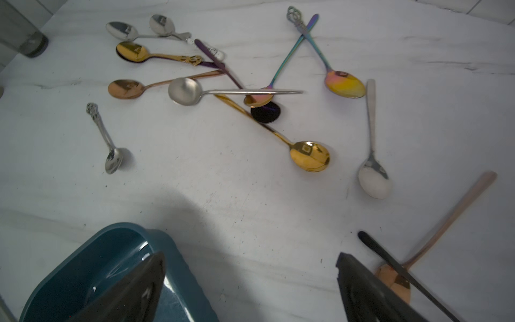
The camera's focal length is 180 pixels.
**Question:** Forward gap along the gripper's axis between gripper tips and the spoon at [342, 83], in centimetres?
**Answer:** Roughly 21.6cm ahead of the tips.

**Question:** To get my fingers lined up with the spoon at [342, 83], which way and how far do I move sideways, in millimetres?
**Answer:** 130mm right, more or less.

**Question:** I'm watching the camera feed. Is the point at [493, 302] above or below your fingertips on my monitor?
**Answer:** The point at [493, 302] appears below the fingertips in the camera image.

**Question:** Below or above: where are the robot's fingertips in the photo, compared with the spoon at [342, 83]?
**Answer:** In the photo, the robot's fingertips are below the spoon at [342, 83].

